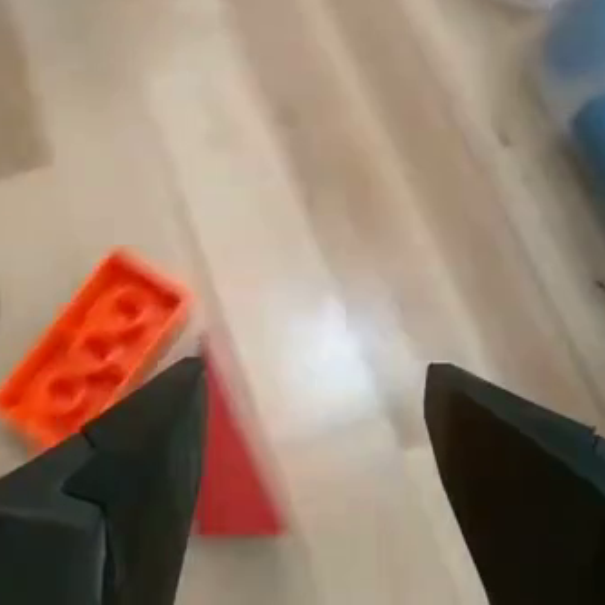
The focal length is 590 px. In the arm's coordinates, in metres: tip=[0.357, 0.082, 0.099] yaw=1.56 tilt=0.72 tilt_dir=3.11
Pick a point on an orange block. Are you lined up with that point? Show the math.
Orange block: pixel (87, 348)
Spot straight below the gripper: (291, 440)
Gap right in the picture ≈ -0.067 m
Gap up in the picture ≈ 0.026 m
Picture right, in the arm's axes = (cos(yaw), sin(yaw)) = (cos(1.56), sin(1.56)) = (0.011, 1.000)
Picture up, in the arm's axes = (-sin(yaw), cos(yaw)) = (-1.000, 0.011)
Move = gap right * picture right + gap up * picture up = -0.067 * (0.011, 1.000) + 0.026 * (-1.000, 0.011) = (-0.027, -0.067) m
Target = tip + move = (0.357, 0.082) + (-0.027, -0.067) = (0.330, 0.015) m
Length of the move = sqrt((-0.027)^2 + (-0.067)^2) = 0.072 m
Lined up (within 0.02 m)? 0.072 >= 0.02, so no
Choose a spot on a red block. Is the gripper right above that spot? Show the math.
Red block: pixel (230, 480)
Spot straight below the gripper: (291, 440)
Gap right in the picture ≈ -0.020 m
Gap up in the picture ≈ -0.015 m
Picture right, in the arm's axes = (cos(yaw), sin(yaw)) = (cos(1.56), sin(1.56)) = (0.011, 1.000)
Picture up, in the arm's axes = (-sin(yaw), cos(yaw)) = (-1.000, 0.011)
Move = gap right * picture right + gap up * picture up = -0.020 * (0.011, 1.000) + (-0.015) * (-1.000, 0.011) = (0.015, -0.020) m
Target = tip + move = (0.357, 0.082) + (0.015, -0.020) = (0.372, 0.062) m
Length of the move = sqrt(0.015^2 + (-0.020)^2) = 0.025 m
Lined up (within 0.02 m)? 0.025 >= 0.02, so no
